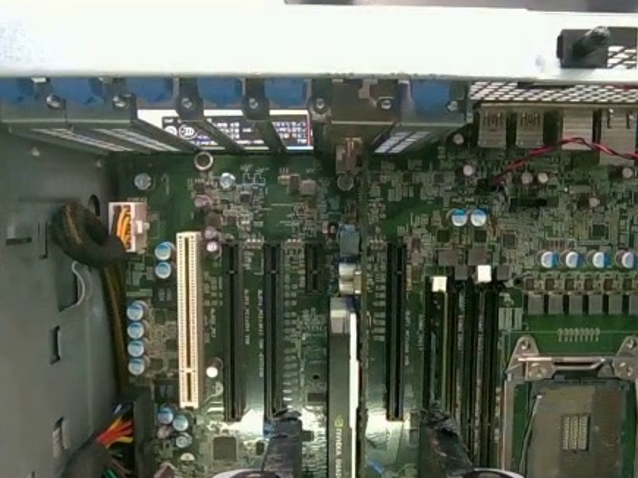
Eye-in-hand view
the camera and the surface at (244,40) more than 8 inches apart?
No
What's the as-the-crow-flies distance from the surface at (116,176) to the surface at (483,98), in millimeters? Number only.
178
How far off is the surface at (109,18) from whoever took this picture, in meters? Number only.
0.137
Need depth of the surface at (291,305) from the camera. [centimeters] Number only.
29.1
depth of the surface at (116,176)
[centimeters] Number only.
28.8
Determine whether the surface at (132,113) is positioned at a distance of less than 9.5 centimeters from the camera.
No
